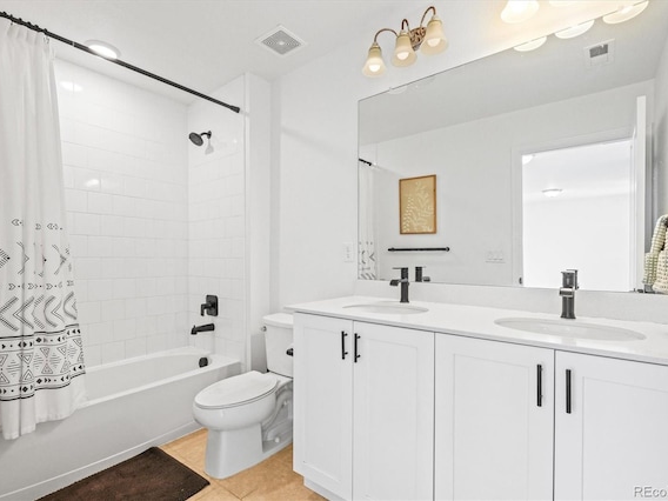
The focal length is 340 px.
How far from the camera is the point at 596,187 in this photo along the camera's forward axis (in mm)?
1401

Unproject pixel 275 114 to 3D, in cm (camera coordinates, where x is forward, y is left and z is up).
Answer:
(261, 45, 104)

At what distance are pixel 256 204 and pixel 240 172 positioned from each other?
0.89ft

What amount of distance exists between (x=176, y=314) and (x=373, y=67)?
246 cm

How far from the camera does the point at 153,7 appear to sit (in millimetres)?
1832

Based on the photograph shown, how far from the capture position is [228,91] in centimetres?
269

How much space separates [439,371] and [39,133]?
2.15 metres

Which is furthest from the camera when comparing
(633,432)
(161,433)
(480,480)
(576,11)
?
(161,433)

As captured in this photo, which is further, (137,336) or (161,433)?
(137,336)

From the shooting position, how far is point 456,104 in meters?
1.74

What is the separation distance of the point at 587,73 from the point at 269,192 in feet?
6.54

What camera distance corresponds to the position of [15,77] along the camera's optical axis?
1635 millimetres

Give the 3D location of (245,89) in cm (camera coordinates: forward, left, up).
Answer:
(254, 66, 120)

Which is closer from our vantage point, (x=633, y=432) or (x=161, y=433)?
(x=633, y=432)

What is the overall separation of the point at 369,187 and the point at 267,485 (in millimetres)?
1702

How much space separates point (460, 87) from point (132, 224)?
99.0 inches

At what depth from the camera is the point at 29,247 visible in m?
1.62

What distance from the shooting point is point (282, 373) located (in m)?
2.23

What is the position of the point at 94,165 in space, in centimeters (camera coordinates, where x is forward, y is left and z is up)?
(250, 176, 63)

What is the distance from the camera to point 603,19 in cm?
135

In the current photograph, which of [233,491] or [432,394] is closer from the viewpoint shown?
[432,394]

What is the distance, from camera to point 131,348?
2643 millimetres

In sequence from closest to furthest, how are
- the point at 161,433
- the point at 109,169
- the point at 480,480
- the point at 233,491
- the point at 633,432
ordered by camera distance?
the point at 633,432, the point at 480,480, the point at 233,491, the point at 161,433, the point at 109,169
